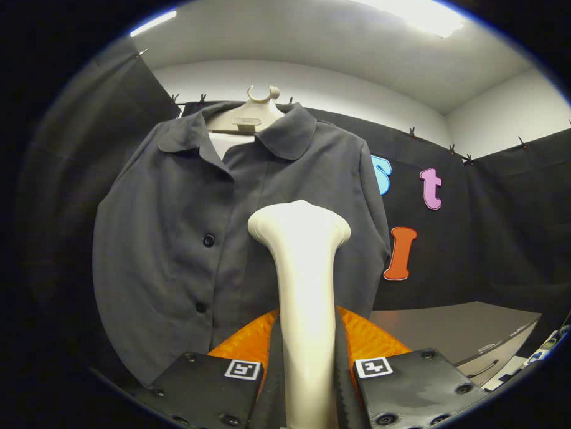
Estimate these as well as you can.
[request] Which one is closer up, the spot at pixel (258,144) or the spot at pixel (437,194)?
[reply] The spot at pixel (258,144)
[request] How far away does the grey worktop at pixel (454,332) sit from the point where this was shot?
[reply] Roughly 24.4 cm
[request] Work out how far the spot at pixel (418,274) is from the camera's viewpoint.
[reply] Roughly 88.5 cm
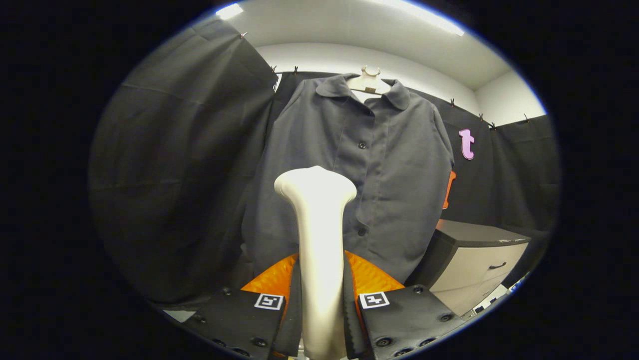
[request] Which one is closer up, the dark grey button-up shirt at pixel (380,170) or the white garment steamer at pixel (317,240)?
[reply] The white garment steamer
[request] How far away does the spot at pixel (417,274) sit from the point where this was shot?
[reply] Roughly 30.5 cm
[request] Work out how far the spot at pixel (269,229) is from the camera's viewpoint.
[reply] Roughly 31.7 cm
